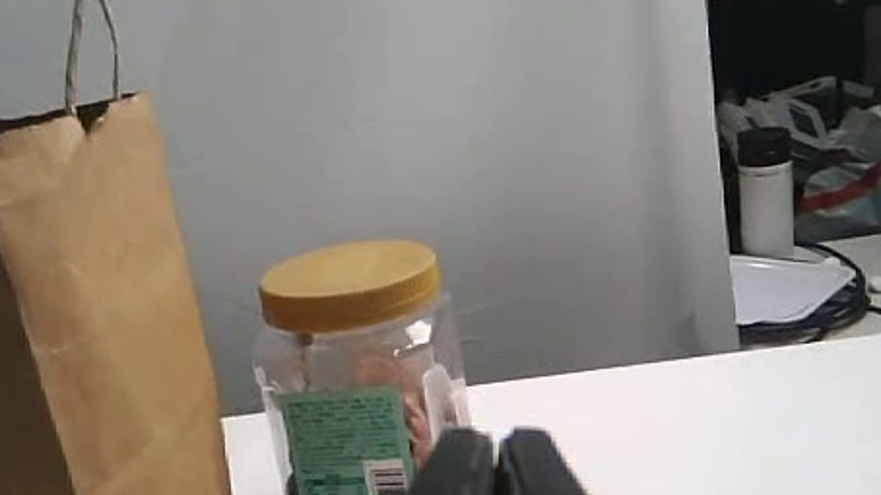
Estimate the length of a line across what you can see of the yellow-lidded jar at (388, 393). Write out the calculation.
Real span ≈ 10.5 cm
Opposite edges: (270, 421), (465, 376)
Span in pixels = √((465 − 270)² + (421 − 376)²) = 200 px
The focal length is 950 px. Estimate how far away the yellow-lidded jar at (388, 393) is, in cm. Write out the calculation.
Distance = focal length × real span / span in pixels = 950 × 10.5 / 200 = 49.9 cm
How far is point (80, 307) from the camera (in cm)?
33.0
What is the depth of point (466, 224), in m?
0.907
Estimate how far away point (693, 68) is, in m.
0.840
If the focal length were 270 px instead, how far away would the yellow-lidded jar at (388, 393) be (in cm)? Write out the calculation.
Distance = focal length × real span / span in pixels = 270 × 10.5 / 200 = 14.2 cm
